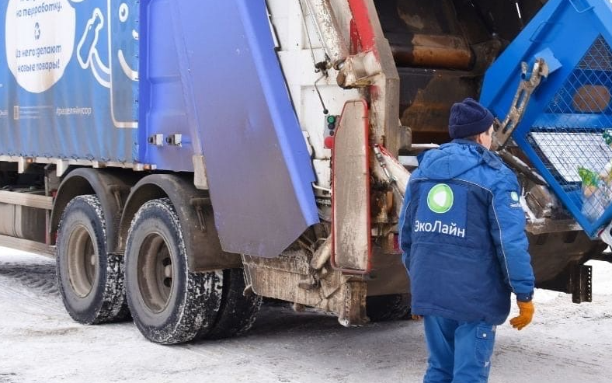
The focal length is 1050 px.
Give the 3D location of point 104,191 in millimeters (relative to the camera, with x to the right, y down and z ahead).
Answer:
(-1467, 0, 7719)

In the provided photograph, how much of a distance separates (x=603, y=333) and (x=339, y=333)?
191cm

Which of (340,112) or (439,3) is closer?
(340,112)

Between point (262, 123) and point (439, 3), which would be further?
point (439, 3)

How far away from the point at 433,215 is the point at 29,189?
5769 millimetres

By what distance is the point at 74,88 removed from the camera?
821 centimetres

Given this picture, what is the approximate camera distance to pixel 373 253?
5656 millimetres

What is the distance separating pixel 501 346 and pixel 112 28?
355 cm

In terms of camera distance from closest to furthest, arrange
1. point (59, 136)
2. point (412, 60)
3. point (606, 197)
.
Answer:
1. point (606, 197)
2. point (412, 60)
3. point (59, 136)

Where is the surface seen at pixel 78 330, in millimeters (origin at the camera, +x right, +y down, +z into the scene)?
(-1681, 1030, 7850)

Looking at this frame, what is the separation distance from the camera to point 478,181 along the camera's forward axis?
4.43 meters

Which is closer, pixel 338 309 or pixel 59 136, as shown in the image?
pixel 338 309

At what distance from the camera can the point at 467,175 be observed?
14.6ft

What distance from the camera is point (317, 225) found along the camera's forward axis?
19.4 ft

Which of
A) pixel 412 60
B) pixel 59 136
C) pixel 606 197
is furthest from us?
pixel 59 136

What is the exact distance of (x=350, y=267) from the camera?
5590mm

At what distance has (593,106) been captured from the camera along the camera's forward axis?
5503mm

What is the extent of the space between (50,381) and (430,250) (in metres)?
2.78

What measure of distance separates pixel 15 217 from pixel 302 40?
446cm

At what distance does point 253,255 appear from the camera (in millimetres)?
6355

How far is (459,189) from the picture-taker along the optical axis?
14.6 ft

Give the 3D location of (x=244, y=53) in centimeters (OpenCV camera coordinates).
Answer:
(-36, -81, 620)

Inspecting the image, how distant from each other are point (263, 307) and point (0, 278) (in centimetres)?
329
